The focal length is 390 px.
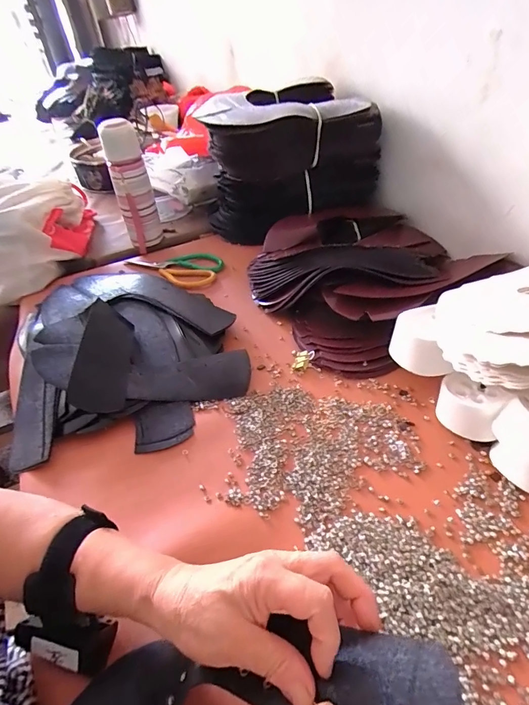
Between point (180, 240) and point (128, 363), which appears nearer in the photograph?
point (128, 363)

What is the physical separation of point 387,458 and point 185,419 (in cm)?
23.5

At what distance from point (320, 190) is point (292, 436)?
0.47m

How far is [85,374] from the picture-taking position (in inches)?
19.45

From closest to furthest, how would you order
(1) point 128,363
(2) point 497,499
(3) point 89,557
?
(3) point 89,557 < (2) point 497,499 < (1) point 128,363

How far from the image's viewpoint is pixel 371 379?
0.50m

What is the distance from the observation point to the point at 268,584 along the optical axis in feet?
0.77

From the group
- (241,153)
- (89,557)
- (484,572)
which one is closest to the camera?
(89,557)

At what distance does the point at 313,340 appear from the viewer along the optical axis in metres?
0.54

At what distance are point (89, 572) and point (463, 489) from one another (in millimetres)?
341

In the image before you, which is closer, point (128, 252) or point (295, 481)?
point (295, 481)

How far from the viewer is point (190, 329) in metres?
0.55

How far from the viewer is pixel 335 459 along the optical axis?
0.42m

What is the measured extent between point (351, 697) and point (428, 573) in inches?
5.73

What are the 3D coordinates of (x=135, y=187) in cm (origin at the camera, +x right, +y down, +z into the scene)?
(-22.3, -28.6, 67.8)

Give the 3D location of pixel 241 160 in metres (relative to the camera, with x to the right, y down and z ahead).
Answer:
(-0.037, -0.317, 0.647)

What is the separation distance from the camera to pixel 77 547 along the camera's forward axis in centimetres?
28.1

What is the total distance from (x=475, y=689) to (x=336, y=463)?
7.85 inches

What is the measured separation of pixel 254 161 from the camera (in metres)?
0.65

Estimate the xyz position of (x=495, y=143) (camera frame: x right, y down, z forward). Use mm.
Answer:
(327, -295, 555)

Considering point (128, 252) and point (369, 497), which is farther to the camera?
point (128, 252)

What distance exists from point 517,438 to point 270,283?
38.6 cm

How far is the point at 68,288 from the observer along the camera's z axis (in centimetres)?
62.2
